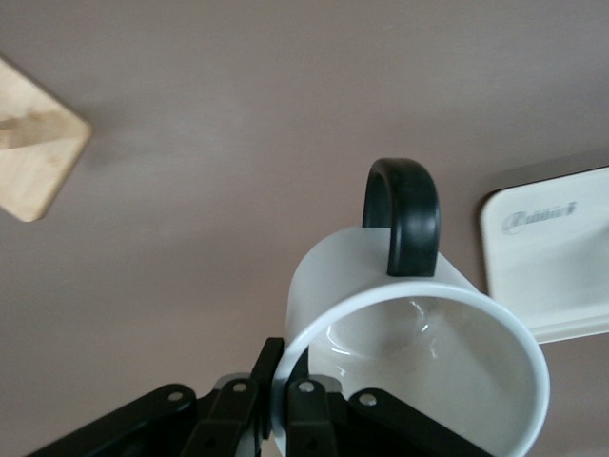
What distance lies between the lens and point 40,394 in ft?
1.853

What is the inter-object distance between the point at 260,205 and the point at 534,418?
0.384 metres

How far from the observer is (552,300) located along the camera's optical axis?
482mm

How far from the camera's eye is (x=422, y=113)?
0.434 m

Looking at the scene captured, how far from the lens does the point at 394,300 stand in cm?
19.3

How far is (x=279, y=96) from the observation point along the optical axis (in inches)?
17.18

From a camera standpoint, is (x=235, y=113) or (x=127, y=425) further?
(x=235, y=113)

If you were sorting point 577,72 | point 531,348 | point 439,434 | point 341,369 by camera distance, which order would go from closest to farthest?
point 439,434
point 531,348
point 341,369
point 577,72

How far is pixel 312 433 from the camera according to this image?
0.293 feet

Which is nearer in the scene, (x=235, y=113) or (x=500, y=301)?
(x=235, y=113)

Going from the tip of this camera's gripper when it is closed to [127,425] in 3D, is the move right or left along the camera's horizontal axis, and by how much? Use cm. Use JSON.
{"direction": "left", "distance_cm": 3.8}

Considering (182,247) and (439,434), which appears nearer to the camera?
(439,434)

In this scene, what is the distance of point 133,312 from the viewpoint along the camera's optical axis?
20.50 inches

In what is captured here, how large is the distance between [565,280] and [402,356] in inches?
15.66

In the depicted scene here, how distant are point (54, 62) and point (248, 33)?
23.7 cm

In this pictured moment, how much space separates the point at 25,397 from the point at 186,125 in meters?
0.497

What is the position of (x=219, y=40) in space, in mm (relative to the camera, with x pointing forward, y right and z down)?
(423, -102, -222)

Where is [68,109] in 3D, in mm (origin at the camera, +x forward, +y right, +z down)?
(444, -291, -149)

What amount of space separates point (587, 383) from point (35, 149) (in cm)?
80.3

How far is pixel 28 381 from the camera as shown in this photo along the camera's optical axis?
55.9 centimetres

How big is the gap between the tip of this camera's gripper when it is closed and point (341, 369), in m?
0.045

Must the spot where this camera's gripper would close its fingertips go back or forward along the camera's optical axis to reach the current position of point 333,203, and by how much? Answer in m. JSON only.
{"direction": "forward", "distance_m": 0.303}

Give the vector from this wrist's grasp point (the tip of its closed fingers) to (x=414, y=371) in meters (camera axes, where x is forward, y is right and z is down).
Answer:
(0.025, 0.065, 0.009)

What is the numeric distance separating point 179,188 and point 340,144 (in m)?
0.211

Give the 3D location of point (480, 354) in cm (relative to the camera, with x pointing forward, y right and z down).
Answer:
(15.7, 7.4, 5.2)

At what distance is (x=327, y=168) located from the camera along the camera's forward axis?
0.456 meters

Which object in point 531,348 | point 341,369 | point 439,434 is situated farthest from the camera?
point 341,369
